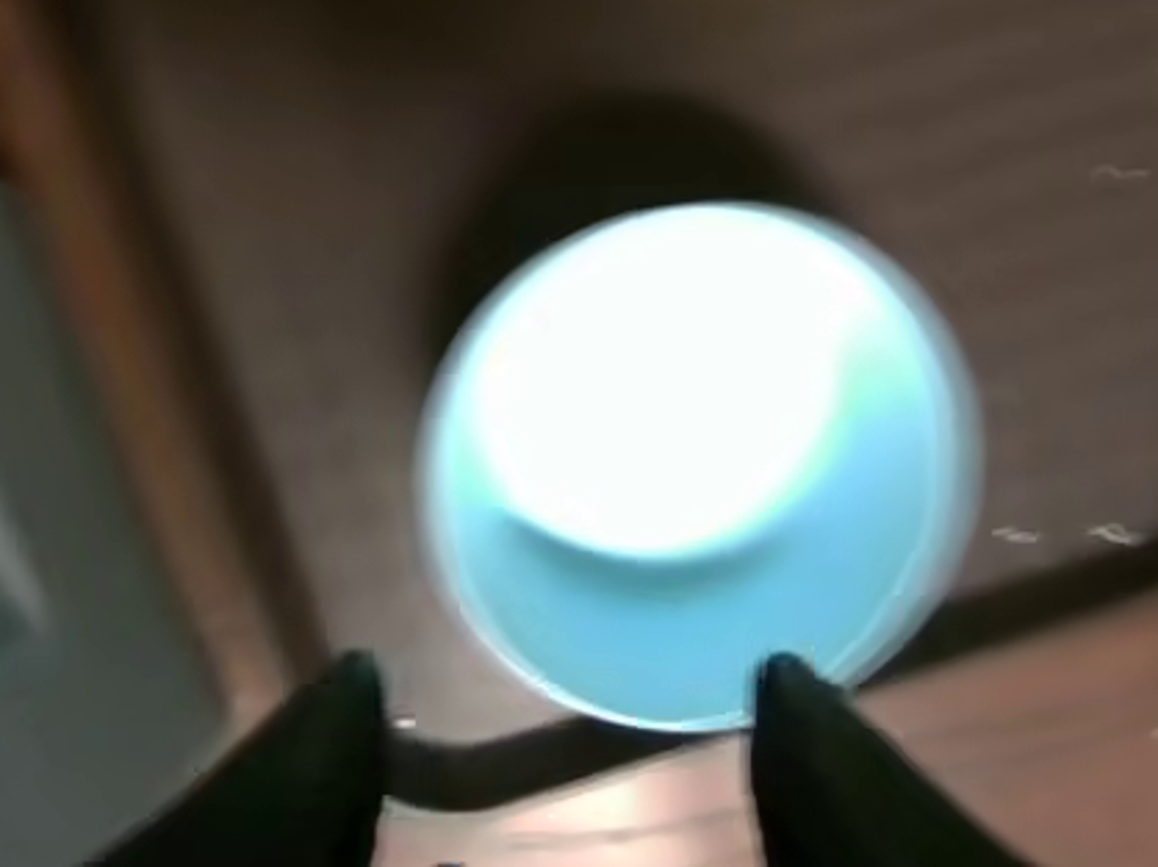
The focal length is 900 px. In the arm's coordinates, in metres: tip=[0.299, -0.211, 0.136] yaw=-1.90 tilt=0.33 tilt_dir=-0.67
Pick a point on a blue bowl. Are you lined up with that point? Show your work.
Blue bowl: at (633, 610)
Spot straight below the gripper: (489, 439)
Error right in the picture ≈ 0.038 m
Error up in the picture ≈ -0.047 m
Picture right, in the arm's axes = (cos(yaw), sin(yaw)) = (cos(-1.90), sin(-1.90)) = (-0.323, -0.946)
Picture up, in the arm's axes = (-sin(yaw), cos(yaw)) = (0.946, -0.323)
Move = error right × picture right + error up × picture up = 0.038 × (-0.323, -0.946) + (-0.047) × (0.946, -0.323) = (-0.057, -0.021) m
New position = tip + move = (0.299, -0.211) + (-0.057, -0.021) = (0.242, -0.232) m
Length of the move = √((-0.057)² + (-0.021)²) = 0.061 m
Lined up (within 0.02 m)? 0.061 ≥ 0.02, so no
